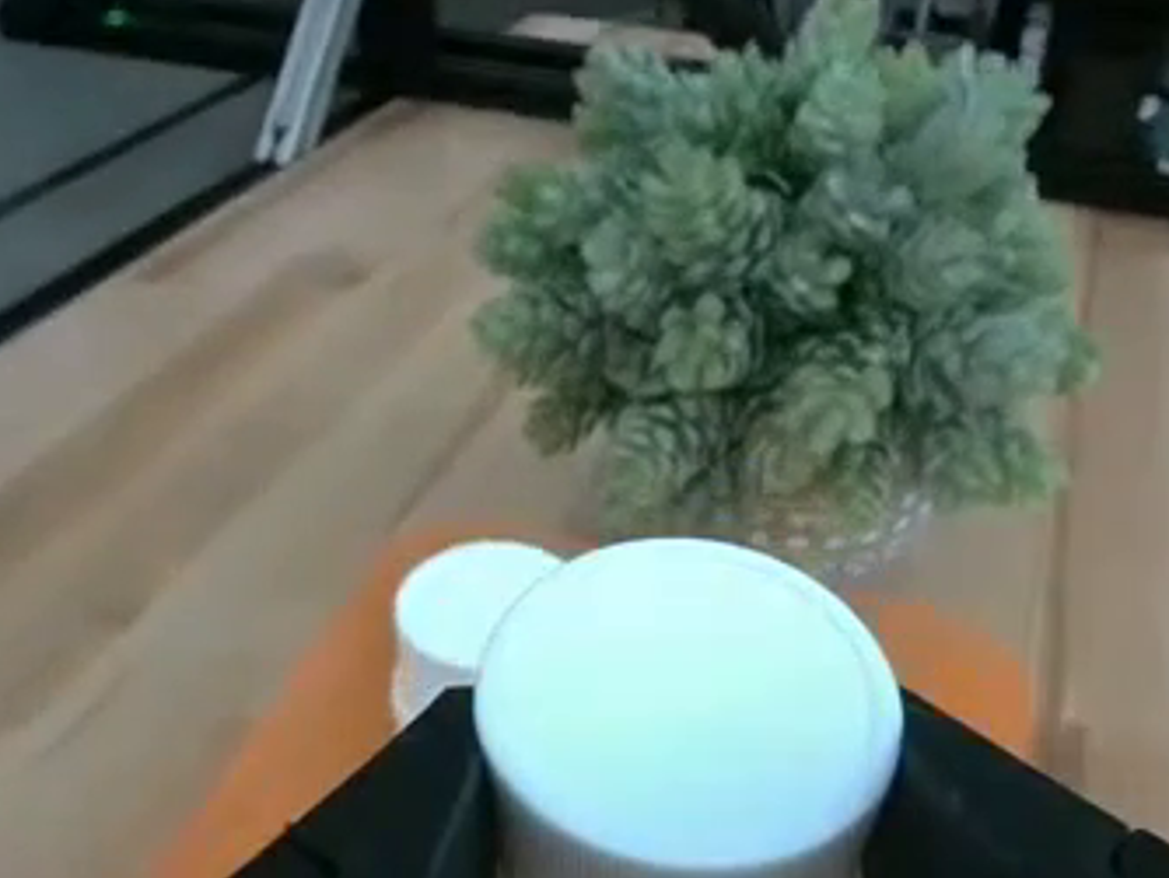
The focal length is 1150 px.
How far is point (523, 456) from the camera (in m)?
0.374
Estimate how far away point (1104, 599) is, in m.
0.325
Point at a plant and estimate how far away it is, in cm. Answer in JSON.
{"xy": [782, 313], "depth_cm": 24.4}
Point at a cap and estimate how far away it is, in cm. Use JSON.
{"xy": [687, 697], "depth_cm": 9.4}
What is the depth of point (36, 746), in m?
0.276
